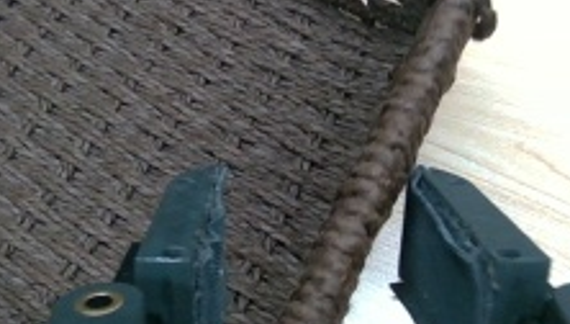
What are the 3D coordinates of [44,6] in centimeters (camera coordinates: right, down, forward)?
(-10.4, -6.8, 24.0)

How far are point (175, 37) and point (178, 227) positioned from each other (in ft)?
0.544

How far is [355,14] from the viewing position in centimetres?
23.2

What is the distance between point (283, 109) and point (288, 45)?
0.029 meters

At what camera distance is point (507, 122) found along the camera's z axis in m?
0.236

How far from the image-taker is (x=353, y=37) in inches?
9.05

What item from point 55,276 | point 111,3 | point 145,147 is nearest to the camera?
point 55,276

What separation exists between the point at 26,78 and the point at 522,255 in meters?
0.206

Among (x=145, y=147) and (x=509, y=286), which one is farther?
(x=145, y=147)

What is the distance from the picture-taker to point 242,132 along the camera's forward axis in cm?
21.6

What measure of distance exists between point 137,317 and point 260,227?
0.133m

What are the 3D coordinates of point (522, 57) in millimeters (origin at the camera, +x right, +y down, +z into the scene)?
(105, -46, 251)

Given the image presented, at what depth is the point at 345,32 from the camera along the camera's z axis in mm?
231

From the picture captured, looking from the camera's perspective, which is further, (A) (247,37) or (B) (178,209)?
(A) (247,37)

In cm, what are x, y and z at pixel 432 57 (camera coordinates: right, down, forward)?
(3.1, -2.2, 11.8)

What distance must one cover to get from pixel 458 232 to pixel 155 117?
0.155 meters

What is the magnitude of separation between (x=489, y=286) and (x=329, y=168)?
0.442 feet

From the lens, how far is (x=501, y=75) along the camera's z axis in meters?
0.246

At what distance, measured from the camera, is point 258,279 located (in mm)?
190

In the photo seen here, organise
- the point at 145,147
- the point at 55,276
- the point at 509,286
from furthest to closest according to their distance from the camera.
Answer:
the point at 145,147, the point at 55,276, the point at 509,286

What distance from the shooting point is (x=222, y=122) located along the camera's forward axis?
21.7 cm

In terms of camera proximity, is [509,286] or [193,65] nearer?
[509,286]

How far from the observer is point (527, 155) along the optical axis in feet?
0.754
